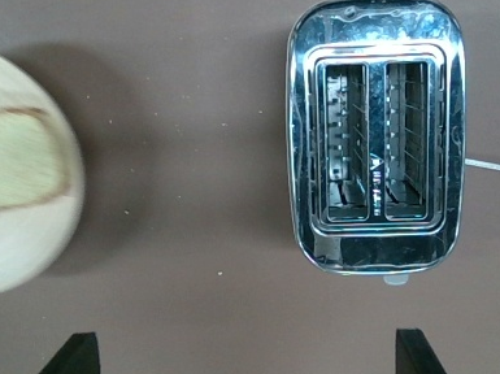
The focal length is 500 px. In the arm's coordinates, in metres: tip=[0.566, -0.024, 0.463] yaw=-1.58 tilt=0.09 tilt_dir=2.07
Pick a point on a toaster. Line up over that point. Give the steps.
Toaster: pixel (375, 148)
Spot straight below the gripper: (289, 172)
Offset right in the picture ~ 0.076 m
Offset up in the picture ~ 0.021 m
Picture right, in the arm's axes = (cos(yaw), sin(yaw)) = (cos(-1.58), sin(-1.58)) = (-0.009, -1.000)
Picture up, in the arm's axes = (-sin(yaw), cos(yaw)) = (1.000, -0.009)
Move = offset right * picture right + offset up * picture up = 0.076 * (-0.009, -1.000) + 0.021 * (1.000, -0.009) = (0.020, -0.076) m
New position = tip + move = (0.566, -0.024) + (0.020, -0.076) = (0.586, -0.100) m
Distance to move = sqrt(0.020**2 + (-0.076)**2) = 0.079 m
Lined up before moving (within 0.02 m)? 0.079 >= 0.02, so no
